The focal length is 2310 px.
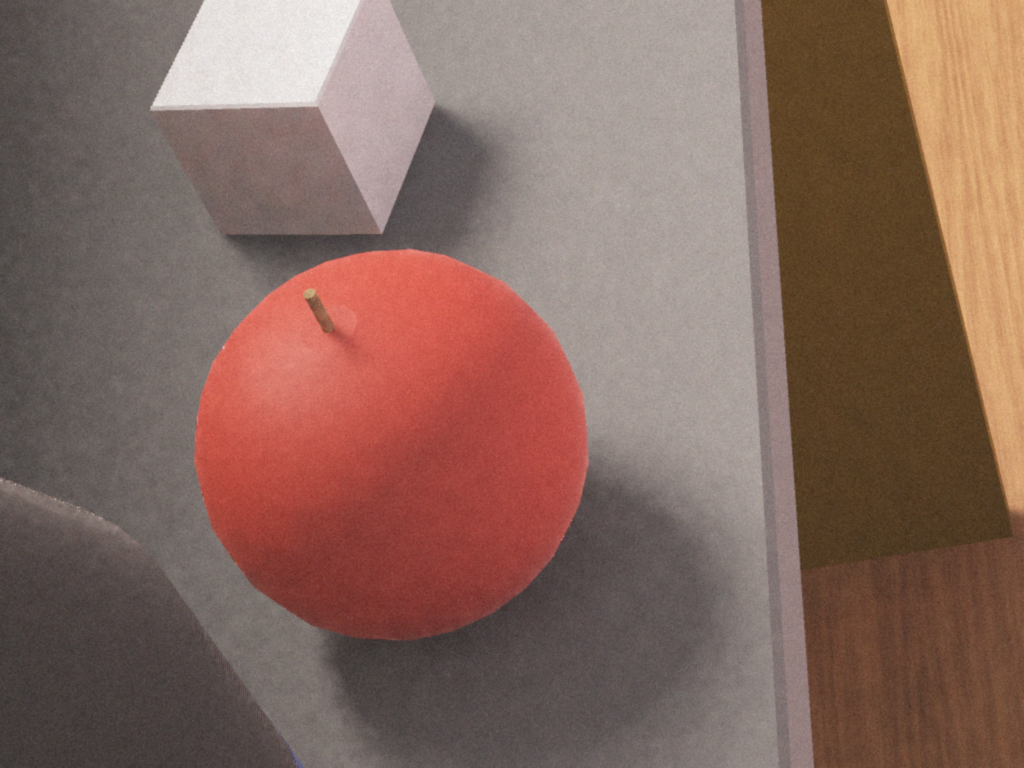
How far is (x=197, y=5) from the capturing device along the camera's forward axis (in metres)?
0.652

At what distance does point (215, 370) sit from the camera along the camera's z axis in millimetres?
461

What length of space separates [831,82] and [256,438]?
63.9 cm

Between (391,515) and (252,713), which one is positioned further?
(391,515)

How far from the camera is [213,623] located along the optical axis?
50.5 cm

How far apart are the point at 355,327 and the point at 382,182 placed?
0.130 metres

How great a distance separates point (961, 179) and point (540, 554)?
106.2 centimetres

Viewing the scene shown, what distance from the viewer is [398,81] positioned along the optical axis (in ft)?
1.881

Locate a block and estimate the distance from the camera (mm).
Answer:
[295, 114], 540 mm

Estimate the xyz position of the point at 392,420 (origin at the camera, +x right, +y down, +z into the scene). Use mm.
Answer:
(-22, 7, 433)

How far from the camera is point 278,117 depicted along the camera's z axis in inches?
21.35

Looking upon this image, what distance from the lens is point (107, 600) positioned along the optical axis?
247 millimetres

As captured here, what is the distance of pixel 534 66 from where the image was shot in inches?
23.28

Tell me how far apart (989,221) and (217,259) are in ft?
3.075

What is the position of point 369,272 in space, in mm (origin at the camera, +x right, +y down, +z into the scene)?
(-28, -22, 455)

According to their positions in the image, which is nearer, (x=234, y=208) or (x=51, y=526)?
(x=51, y=526)

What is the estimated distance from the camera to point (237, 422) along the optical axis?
44.5cm

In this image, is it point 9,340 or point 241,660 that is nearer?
point 241,660
